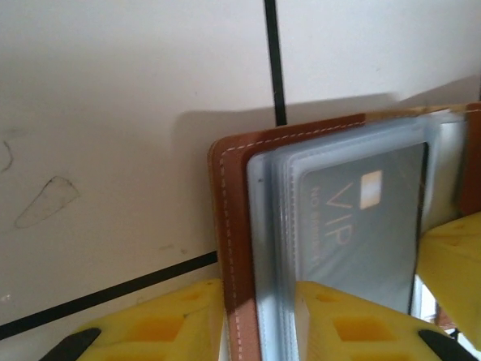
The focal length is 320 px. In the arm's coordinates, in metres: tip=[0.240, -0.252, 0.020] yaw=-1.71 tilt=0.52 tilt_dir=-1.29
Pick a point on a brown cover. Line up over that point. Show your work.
Brown cover: pixel (231, 152)
Spot straight below the gripper: (257, 294)
Error right in the image ≈ -0.005 m
Error up in the image ≈ 0.042 m
Image right, in the arm's axes = (cos(yaw), sin(yaw)) = (cos(-1.71), sin(-1.71)) = (-0.139, -0.990)
Image up, in the arm's axes = (-sin(yaw), cos(yaw)) = (0.990, -0.139)
Move = error right · image right + error up · image up = -0.005 · (-0.139, -0.990) + 0.042 · (0.990, -0.139) = (0.042, -0.001) m
Target = tip + move = (0.240, -0.252) + (0.042, -0.001) = (0.282, -0.253) m
Distance to move = √(0.042² + (-0.001)²) = 0.042 m
Lined up before moving (within 0.02 m)? 0.042 ≥ 0.02, so no
